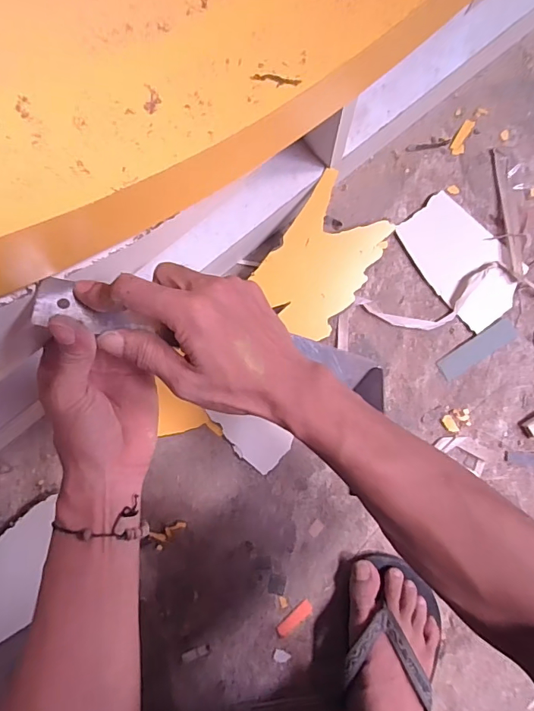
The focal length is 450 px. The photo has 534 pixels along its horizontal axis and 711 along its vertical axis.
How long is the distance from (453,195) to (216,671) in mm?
663

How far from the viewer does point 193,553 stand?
21.76 inches

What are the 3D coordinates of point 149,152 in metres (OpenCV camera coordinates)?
(-0.071, -0.122, 0.270)

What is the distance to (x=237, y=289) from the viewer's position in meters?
0.303

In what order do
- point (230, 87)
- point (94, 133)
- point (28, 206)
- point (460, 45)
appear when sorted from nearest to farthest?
1. point (28, 206)
2. point (94, 133)
3. point (230, 87)
4. point (460, 45)

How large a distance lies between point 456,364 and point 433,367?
28 millimetres

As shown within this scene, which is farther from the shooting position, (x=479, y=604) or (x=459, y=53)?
(x=459, y=53)

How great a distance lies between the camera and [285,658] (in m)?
0.541

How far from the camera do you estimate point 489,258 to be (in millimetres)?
571

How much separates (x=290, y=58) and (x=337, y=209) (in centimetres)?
29.6

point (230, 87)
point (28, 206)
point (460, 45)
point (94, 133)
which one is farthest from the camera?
point (460, 45)

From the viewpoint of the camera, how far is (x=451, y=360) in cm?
56.4

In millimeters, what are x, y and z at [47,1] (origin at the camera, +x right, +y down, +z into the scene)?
(-139, -224, 284)

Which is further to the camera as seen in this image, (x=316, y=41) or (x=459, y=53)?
(x=459, y=53)

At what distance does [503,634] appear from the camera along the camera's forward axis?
29.2 cm

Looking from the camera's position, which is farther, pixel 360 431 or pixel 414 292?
pixel 414 292

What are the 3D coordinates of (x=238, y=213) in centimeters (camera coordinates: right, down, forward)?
(-3.3, -16.6, 52.3)

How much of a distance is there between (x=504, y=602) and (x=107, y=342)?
11.74 inches

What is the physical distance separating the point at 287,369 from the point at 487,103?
525 mm

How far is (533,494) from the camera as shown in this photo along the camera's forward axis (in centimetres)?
54.7

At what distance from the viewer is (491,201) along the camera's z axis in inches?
22.76

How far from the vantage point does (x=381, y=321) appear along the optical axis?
0.573 meters

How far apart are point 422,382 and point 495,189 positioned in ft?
0.873
